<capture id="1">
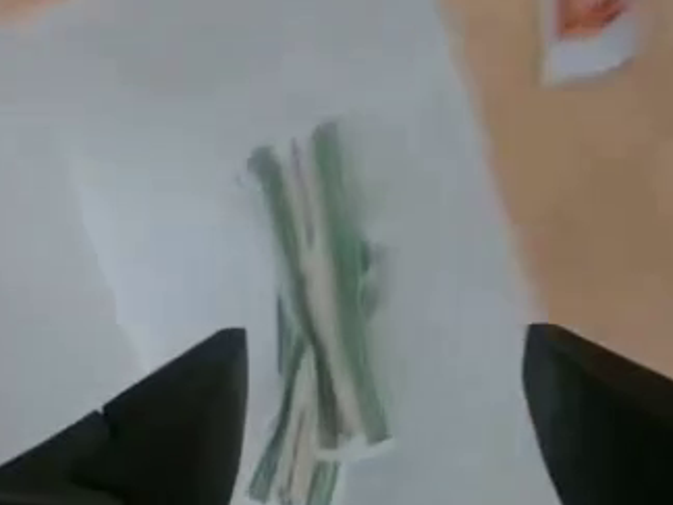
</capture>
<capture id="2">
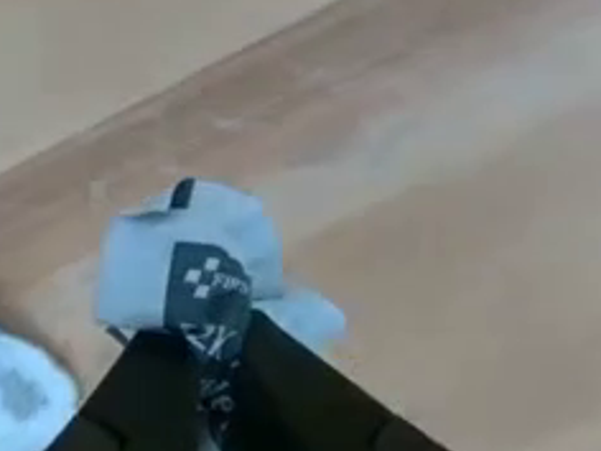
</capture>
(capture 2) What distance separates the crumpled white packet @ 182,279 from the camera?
0.096 m
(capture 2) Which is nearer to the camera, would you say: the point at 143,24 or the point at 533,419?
The point at 143,24
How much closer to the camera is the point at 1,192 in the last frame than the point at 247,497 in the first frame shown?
0.069 m
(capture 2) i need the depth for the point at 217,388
0.091 m
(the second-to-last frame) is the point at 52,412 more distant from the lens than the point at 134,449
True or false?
True
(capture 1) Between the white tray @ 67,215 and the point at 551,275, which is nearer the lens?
The point at 551,275
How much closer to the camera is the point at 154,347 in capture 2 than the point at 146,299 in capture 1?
0.126 m
